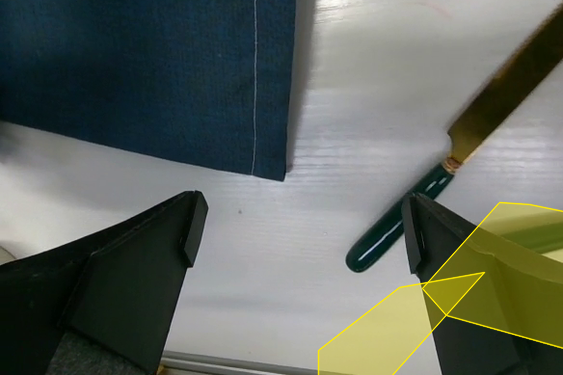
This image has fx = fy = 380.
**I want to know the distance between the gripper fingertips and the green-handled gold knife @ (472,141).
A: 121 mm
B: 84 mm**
B: 84 mm

